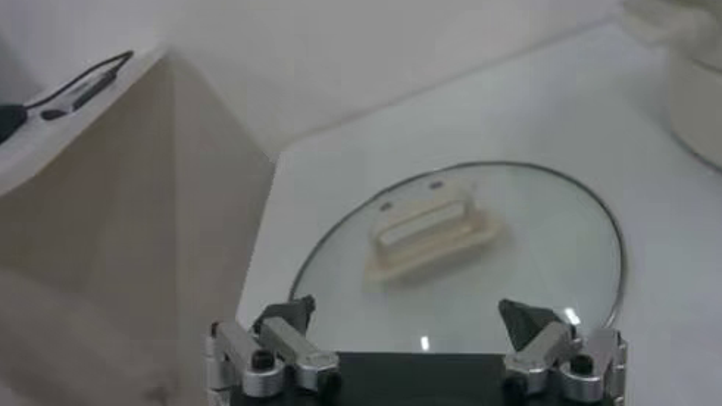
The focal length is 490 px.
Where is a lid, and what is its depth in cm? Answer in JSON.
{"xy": [484, 233], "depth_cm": 37.0}
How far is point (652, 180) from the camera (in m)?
0.40
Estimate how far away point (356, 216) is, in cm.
49.8
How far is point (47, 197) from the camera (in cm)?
75.9
